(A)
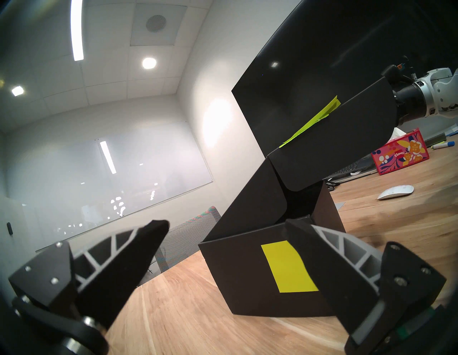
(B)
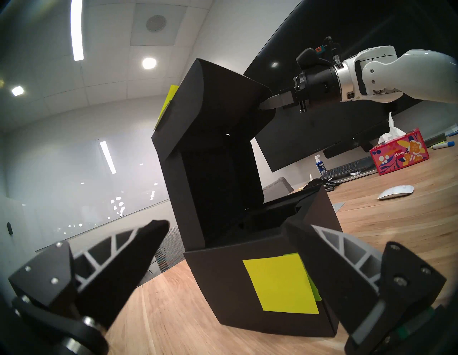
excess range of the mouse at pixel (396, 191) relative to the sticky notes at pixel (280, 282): 22 centimeters.
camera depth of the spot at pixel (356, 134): 101 centimeters.
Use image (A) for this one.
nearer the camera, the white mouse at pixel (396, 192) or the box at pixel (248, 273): The box.
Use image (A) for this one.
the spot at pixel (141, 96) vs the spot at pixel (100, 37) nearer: The spot at pixel (100, 37).
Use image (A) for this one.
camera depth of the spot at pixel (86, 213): 203 centimeters.
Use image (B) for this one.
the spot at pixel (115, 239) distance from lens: 7 centimeters.
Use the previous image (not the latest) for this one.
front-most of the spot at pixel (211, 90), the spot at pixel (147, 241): The spot at pixel (147, 241).
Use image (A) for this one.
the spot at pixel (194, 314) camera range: 35 centimeters.
